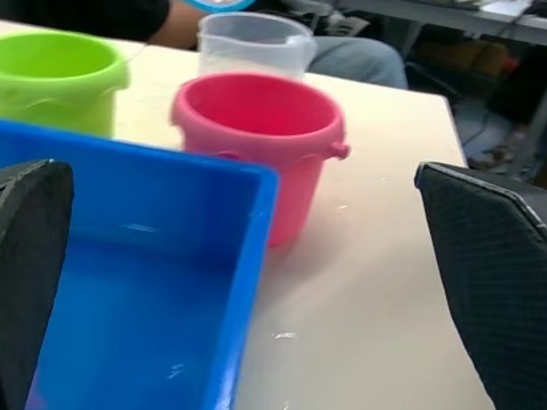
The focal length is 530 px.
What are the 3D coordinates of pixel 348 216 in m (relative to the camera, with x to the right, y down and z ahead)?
(0.056, 0.009, 0.411)

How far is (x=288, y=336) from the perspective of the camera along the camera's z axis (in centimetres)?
30.1

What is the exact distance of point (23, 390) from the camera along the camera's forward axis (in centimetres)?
6.8

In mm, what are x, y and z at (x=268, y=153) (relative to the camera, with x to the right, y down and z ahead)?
(-4, -30, 301)

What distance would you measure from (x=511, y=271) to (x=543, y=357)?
0.037 ft

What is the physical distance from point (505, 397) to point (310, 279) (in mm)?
271

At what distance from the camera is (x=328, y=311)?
32.4 centimetres

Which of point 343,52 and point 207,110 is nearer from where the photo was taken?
point 207,110

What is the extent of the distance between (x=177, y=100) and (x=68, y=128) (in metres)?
0.084

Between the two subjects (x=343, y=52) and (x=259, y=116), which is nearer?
(x=259, y=116)

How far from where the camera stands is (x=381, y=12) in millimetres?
1139

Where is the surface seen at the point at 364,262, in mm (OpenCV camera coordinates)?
(61, 39, 369)

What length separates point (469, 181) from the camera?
0.085 metres

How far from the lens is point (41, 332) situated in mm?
76

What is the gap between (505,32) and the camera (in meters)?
1.101

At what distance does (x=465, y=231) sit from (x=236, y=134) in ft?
0.735

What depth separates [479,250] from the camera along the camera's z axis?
0.081 m

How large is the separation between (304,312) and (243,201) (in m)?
0.080

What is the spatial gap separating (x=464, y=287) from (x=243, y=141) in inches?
8.80

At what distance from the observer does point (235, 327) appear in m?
0.195
